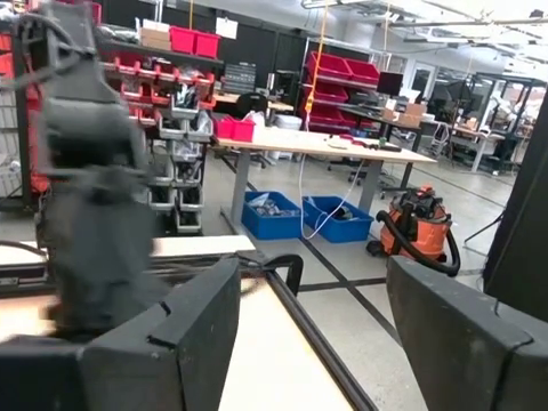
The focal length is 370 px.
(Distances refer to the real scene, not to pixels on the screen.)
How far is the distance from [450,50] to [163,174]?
16.230 feet

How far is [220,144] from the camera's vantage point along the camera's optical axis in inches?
86.47

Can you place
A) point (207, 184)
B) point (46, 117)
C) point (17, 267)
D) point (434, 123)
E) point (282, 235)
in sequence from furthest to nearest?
point (434, 123) > point (207, 184) > point (282, 235) > point (17, 267) > point (46, 117)

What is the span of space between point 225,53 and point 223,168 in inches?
57.41

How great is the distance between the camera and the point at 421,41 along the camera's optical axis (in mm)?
5313

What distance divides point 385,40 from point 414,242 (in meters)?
3.822

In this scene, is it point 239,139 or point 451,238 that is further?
point 451,238

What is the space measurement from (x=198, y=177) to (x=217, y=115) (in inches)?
18.05

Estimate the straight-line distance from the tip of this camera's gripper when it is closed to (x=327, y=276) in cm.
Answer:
235.8

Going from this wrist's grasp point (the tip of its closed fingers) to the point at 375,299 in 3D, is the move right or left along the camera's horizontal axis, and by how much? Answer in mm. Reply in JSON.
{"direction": "right", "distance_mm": 610}

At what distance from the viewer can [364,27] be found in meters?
5.325

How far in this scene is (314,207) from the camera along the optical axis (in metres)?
3.053

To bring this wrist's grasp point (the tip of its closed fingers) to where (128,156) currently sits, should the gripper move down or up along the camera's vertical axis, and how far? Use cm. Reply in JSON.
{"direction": "up", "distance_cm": 5.9}

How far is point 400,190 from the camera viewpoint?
14.169 ft

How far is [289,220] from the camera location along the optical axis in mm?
2801

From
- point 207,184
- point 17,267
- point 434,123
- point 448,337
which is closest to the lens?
point 448,337

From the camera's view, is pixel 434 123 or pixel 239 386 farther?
pixel 434 123

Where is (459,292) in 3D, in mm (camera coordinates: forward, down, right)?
(78, 19, 40)

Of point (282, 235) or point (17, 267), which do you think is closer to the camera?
point (17, 267)

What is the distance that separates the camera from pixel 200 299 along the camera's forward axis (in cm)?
7.5

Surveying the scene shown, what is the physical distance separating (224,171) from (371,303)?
237.1 centimetres

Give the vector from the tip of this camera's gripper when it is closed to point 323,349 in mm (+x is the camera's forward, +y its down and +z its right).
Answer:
(452, 202, 65)

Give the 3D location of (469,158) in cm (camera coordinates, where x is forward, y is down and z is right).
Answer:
(608.0, -79.2, 326.9)

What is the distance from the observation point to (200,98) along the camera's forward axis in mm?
2158

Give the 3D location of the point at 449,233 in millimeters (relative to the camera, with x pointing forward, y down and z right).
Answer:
(2816, 215, 1354)

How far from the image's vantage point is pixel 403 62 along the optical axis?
5366 millimetres

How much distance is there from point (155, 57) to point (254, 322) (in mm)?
1809
